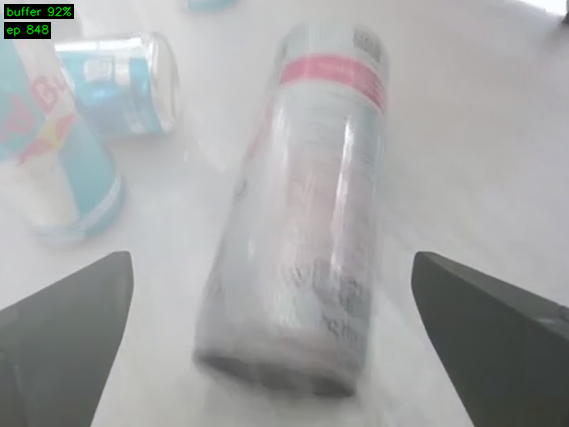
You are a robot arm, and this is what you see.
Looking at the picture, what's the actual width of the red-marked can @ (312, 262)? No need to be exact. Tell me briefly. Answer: Somewhere near 0.05 metres.
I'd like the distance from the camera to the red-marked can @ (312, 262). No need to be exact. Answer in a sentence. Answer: The red-marked can @ (312, 262) sits about 0.12 metres away.
